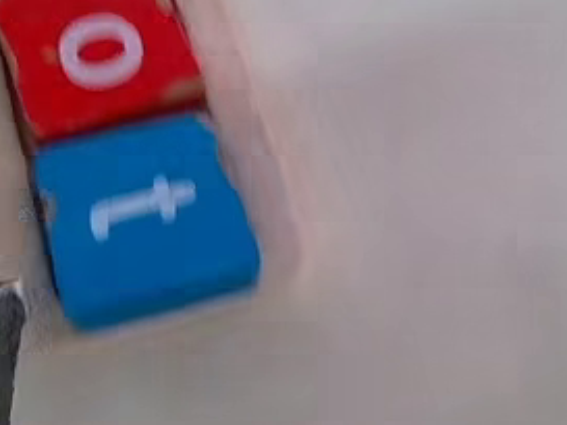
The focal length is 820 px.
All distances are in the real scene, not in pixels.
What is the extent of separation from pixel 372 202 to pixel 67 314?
5.5 cm

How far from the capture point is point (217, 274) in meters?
0.132

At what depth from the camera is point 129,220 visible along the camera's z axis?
13.2 centimetres

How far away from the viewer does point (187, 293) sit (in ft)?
0.429

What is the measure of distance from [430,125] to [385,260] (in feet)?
0.094

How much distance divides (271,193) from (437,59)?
4.3cm

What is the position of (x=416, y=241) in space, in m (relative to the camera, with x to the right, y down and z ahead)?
(0.023, 0.005, 0.142)

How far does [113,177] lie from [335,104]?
1.72 inches

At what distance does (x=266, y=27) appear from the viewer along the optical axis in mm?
159

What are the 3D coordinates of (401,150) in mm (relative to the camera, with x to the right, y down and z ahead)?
(21, -11, 150)

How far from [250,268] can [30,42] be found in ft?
0.184

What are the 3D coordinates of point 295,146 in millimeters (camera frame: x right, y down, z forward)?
(2, -12, 148)

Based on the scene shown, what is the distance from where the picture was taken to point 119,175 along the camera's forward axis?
0.135 m

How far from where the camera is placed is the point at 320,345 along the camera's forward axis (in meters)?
0.133

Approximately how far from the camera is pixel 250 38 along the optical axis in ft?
0.517

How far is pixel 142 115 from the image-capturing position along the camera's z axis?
14.2 centimetres

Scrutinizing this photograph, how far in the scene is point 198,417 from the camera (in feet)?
0.412
